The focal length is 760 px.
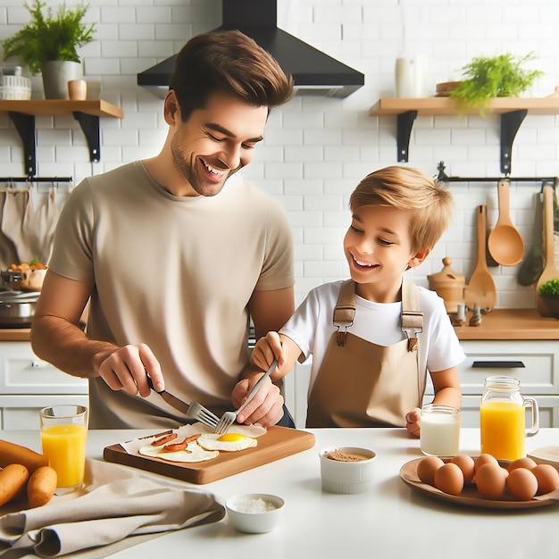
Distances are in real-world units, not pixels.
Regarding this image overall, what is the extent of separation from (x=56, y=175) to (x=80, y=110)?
45cm

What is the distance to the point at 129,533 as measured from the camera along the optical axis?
1168mm

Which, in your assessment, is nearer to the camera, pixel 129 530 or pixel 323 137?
pixel 129 530

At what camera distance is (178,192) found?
2.08 meters

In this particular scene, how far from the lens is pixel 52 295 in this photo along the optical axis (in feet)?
6.63

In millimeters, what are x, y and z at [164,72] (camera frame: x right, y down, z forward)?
(-503, -906, 3334)

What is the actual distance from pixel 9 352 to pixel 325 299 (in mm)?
1820

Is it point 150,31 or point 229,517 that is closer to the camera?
point 229,517

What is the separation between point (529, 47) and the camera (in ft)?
12.9

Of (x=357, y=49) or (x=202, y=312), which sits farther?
(x=357, y=49)

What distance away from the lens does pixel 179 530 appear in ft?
3.95

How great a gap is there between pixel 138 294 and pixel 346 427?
25.8 inches

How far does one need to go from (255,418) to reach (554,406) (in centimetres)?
207

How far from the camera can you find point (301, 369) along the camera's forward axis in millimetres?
3289

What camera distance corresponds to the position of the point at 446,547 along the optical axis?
1135 mm

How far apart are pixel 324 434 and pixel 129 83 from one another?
8.86ft

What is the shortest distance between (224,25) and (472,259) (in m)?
1.74

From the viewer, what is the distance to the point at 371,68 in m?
3.93

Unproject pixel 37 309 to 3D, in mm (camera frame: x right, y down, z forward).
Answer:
(-649, 80, 2045)

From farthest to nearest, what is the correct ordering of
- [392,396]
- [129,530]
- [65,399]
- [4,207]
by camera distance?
1. [4,207]
2. [65,399]
3. [392,396]
4. [129,530]

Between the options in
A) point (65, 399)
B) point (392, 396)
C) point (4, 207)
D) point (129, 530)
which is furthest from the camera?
point (4, 207)

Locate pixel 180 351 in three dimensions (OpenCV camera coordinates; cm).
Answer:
(-26, 19, 203)

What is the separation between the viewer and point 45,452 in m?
1.41
